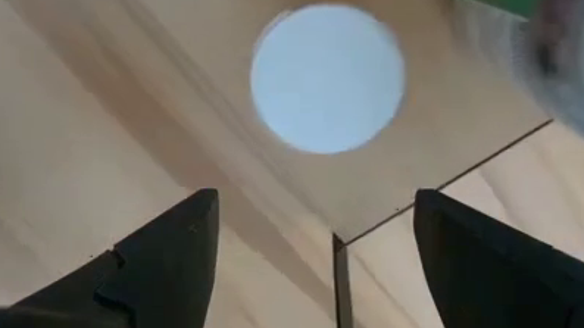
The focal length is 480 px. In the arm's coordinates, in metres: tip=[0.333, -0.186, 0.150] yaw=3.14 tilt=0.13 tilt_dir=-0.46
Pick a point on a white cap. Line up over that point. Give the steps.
White cap: at (328, 65)
Where the gripper would land: (327, 143)
Gap right in the picture ≈ 0.000 m
Gap up in the picture ≈ 0.025 m
Picture right, in the arm's axes = (cos(yaw), sin(yaw)) = (cos(3.14), sin(3.14)) = (-1.000, 0.002)
Picture up, in the arm's axes = (-sin(yaw), cos(yaw)) = (-0.002, -1.000)
Move = gap right * picture right + gap up * picture up = 0.000 * (-1.000, 0.002) + 0.025 * (-0.002, -1.000) = (0.000, -0.025) m
Target = tip + move = (0.333, -0.186) + (0.000, -0.025) = (0.333, -0.211) m
Distance to move = sqrt(0.000^2 + (-0.025)^2) = 0.025 m
Already lined up (within 0.02 m)? 0.025 >= 0.02, so no
